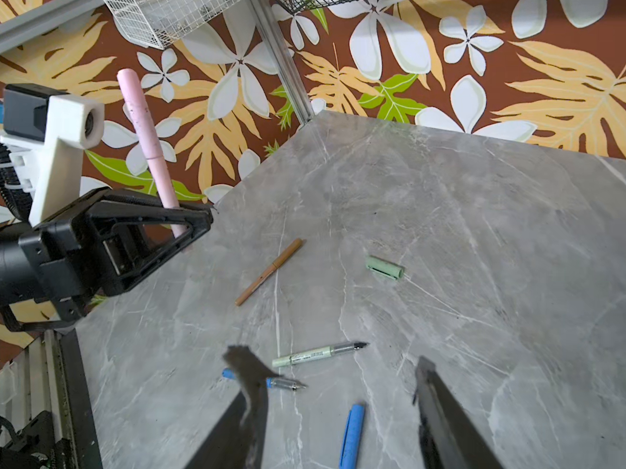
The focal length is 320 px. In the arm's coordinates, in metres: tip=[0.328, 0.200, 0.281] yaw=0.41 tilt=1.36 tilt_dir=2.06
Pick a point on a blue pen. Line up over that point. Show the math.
Blue pen: at (277, 381)
Going straight down, the gripper lands: below the picture
Offset right in the picture ≈ -0.168 m
Offset up in the picture ≈ 0.132 m
Picture right, in the arm's axes = (cos(yaw), sin(yaw)) = (cos(0.41), sin(0.41)) = (0.917, 0.399)
Picture up, in the arm's axes = (-sin(yaw), cos(yaw)) = (-0.399, 0.917)
Move = offset right × picture right + offset up × picture up = -0.168 × (0.917, 0.399) + 0.132 × (-0.399, 0.917) = (-0.207, 0.054) m
Goal = tip + move = (0.328, 0.200) + (-0.207, 0.054) = (0.121, 0.254) m
Length of the move = √((-0.207)² + 0.054²) = 0.214 m
Lined up before moving (within 0.02 m)? 0.214 ≥ 0.02, so no
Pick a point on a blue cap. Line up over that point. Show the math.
Blue cap: at (357, 415)
Going straight down, the gripper lands: below the picture
Offset right in the picture ≈ -0.069 m
Offset up in the picture ≈ 0.084 m
Picture right, in the arm's axes = (cos(yaw), sin(yaw)) = (cos(0.41), sin(0.41)) = (0.917, 0.399)
Picture up, in the arm's axes = (-sin(yaw), cos(yaw)) = (-0.399, 0.917)
Move = offset right × picture right + offset up × picture up = -0.069 × (0.917, 0.399) + 0.084 × (-0.399, 0.917) = (-0.097, 0.049) m
Goal = tip + move = (0.328, 0.200) + (-0.097, 0.049) = (0.231, 0.249) m
Length of the move = √((-0.097)² + 0.049²) = 0.109 m
Lined up before moving (within 0.02 m)? 0.109 ≥ 0.02, so no
